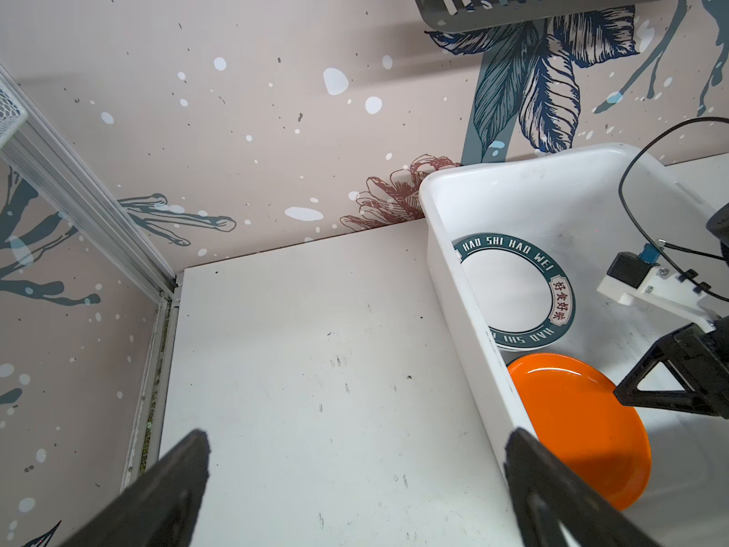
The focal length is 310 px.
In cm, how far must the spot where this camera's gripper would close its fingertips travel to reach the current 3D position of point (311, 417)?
32.6

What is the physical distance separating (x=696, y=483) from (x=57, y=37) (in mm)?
784

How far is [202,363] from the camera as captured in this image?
43.3cm

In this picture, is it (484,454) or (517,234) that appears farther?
(517,234)

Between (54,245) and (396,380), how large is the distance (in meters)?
0.449

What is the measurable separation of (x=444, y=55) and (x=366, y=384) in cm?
41.4

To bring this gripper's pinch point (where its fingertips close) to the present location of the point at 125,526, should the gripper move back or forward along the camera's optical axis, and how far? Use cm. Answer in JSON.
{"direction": "back", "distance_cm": 3.4}

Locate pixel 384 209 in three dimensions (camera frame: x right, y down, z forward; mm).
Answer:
(35, -110, 561)

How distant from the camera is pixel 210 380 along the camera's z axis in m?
0.420

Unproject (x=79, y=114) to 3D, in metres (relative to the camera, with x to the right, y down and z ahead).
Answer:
(-0.327, -0.171, 0.338)

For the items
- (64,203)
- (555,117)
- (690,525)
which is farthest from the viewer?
(555,117)

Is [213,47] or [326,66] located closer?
[213,47]

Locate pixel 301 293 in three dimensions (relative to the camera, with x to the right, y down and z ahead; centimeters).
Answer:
(-10.2, 3.0, 49.2)

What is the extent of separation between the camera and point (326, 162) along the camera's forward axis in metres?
0.467

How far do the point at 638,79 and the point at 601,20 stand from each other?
0.144 metres

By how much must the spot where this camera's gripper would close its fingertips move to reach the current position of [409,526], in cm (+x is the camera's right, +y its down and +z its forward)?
(5.1, 19.9, 23.6)

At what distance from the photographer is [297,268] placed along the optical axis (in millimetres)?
519

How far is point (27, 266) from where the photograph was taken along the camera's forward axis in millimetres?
321

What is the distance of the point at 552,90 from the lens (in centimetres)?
47.1

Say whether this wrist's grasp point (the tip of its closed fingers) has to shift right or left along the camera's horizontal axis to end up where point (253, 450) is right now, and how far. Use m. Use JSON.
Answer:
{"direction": "left", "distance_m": 0.131}

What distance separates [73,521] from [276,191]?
43.7 cm

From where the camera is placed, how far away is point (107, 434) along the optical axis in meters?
0.388

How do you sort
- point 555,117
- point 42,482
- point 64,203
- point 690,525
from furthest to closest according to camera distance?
point 555,117
point 64,203
point 690,525
point 42,482

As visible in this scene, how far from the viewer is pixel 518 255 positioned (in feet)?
1.581

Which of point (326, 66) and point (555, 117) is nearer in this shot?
point (326, 66)

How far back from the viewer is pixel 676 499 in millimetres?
337
